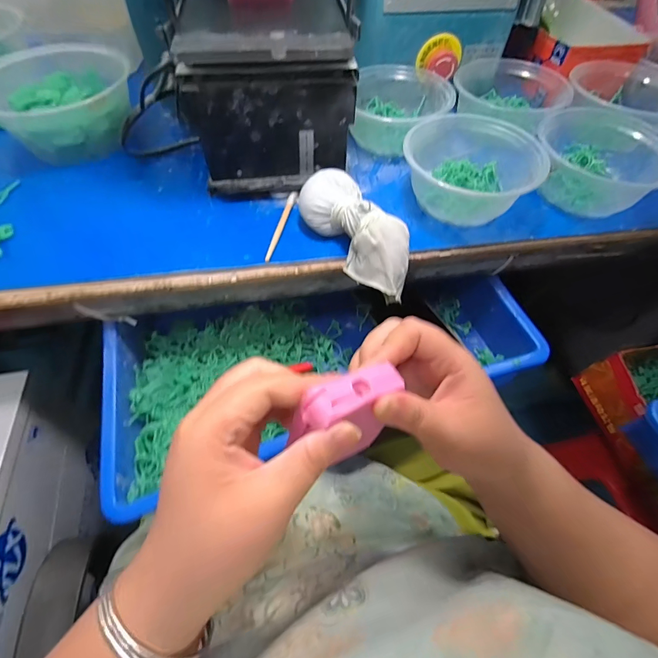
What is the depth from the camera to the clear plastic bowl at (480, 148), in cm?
38.5
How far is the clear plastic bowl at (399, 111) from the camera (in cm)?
45.2
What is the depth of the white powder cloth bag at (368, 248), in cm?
34.3
